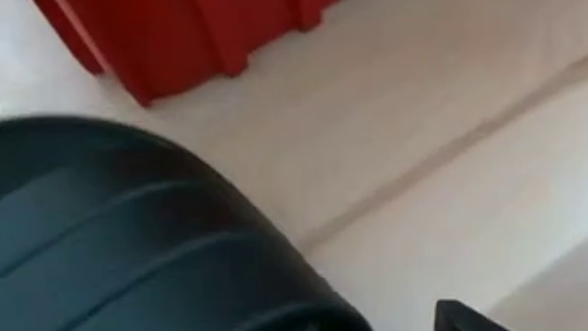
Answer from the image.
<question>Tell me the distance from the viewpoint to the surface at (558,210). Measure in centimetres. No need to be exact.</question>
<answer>Approximately 15cm.</answer>
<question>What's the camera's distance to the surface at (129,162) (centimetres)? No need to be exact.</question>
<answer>Approximately 15cm.</answer>
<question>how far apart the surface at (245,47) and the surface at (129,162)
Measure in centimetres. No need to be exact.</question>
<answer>Approximately 7cm.</answer>
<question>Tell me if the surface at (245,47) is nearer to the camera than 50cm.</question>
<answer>Yes.</answer>
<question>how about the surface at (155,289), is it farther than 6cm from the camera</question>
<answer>Yes.</answer>
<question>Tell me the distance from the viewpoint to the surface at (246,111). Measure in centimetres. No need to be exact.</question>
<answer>Approximately 20cm.</answer>
